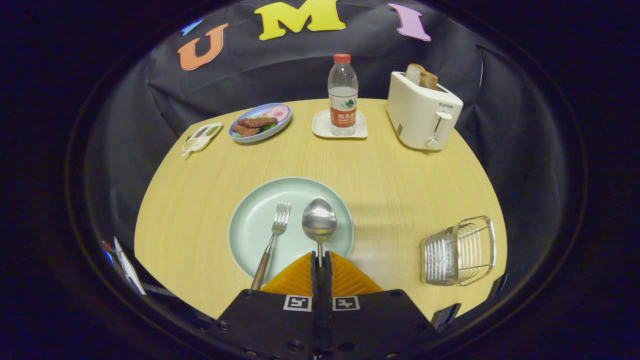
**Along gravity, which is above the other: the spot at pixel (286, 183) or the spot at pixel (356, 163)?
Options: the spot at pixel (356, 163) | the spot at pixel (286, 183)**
the spot at pixel (286, 183)

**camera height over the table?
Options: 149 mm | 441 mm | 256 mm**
256 mm

